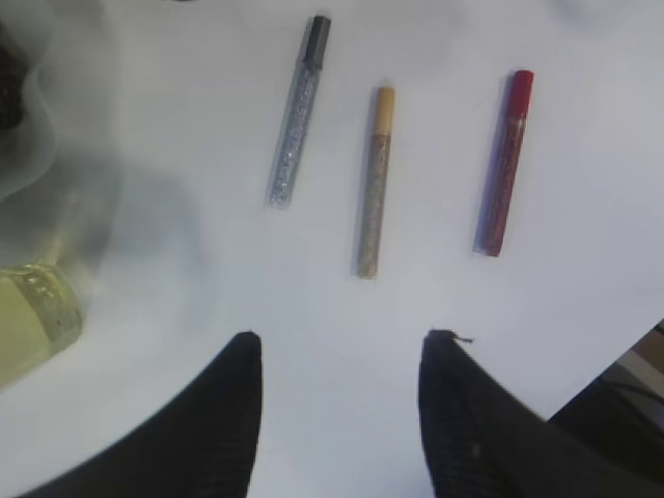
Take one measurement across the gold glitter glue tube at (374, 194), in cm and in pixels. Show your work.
Physical size ≈ 12.9 cm
Edges: (366, 278), (386, 88)
Apparent size = √((386 − 366)² + (278 − 88)²) = 191 px
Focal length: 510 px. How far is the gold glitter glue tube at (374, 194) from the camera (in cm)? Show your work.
Distance from the camera = focal length × physical size ÷ apparent size = 510 × 12.9 ÷ 191 = 34.4 cm
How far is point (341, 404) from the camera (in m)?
0.355
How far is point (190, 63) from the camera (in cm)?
33.7
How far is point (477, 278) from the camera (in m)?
0.362
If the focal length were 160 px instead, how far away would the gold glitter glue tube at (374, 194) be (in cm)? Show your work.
Distance from the camera = focal length × physical size ÷ apparent size = 160 × 12.9 ÷ 191 = 10.8 cm
